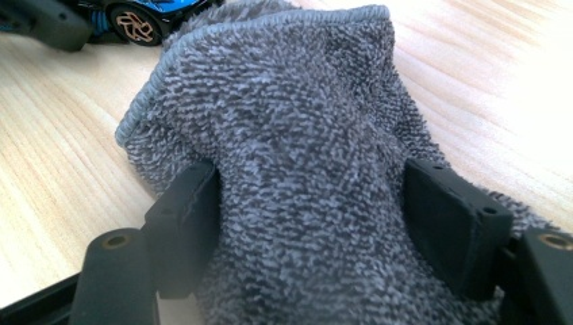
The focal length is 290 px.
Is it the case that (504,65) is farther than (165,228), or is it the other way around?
(504,65)

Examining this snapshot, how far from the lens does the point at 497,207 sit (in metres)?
0.07

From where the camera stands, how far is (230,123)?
0.266 ft

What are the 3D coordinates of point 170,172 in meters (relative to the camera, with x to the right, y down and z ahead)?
(-0.036, 0.003, 0.092)

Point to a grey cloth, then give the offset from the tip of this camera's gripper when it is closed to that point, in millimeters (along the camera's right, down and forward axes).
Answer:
[297,156], offset (-6, -8, -38)

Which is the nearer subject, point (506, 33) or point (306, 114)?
point (306, 114)

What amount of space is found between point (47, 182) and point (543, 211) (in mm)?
189

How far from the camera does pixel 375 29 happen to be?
0.09 m

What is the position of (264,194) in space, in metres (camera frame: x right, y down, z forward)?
(-0.005, 0.008, 0.072)

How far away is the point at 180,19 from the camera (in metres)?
0.13

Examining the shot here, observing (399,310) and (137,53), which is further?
(137,53)

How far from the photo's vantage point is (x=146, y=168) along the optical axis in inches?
3.74

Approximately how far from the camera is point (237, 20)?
9.8cm

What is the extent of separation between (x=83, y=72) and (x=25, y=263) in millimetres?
87

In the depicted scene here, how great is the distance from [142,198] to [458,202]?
0.10 metres

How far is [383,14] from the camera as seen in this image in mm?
95

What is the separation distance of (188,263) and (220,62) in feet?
0.18

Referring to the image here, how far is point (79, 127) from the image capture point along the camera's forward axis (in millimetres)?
125
